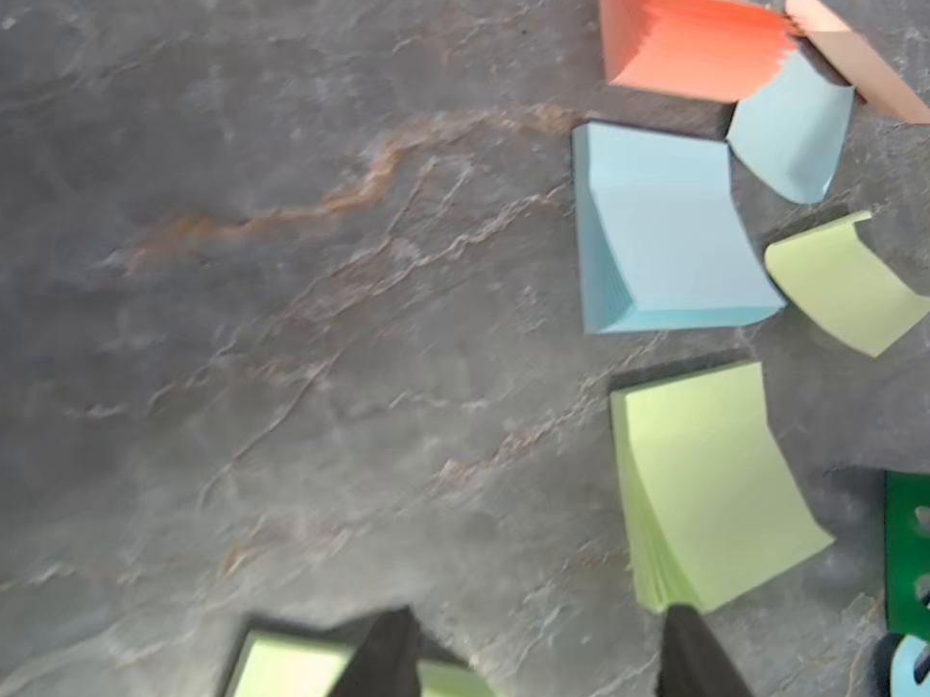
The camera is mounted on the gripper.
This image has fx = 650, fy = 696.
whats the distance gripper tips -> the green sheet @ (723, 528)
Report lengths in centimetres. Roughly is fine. Around 17 centimetres to the green sheet @ (723, 528).
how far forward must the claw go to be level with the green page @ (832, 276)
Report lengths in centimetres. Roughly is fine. Estimated 22 centimetres.
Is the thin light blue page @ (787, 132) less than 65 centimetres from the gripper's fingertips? yes
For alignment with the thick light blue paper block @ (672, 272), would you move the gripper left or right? Looks like right.
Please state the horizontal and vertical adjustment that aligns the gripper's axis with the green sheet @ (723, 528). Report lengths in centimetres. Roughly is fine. To line the gripper up with the green sheet @ (723, 528) in its own frame, it should move 7 centimetres right and 10 centimetres down.
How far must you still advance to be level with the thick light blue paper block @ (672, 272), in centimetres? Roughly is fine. The thick light blue paper block @ (672, 272) is 15 centimetres ahead.
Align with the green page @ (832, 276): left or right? Right, no doubt.
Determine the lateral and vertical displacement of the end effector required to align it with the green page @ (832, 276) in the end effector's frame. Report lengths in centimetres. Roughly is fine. To center the green page @ (832, 276) on the tool axis, the gripper moves 15 centimetres right and 5 centimetres down.
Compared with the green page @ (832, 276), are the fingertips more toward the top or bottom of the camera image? The fingertips are nearer the bottom of the camera image than the green page @ (832, 276).
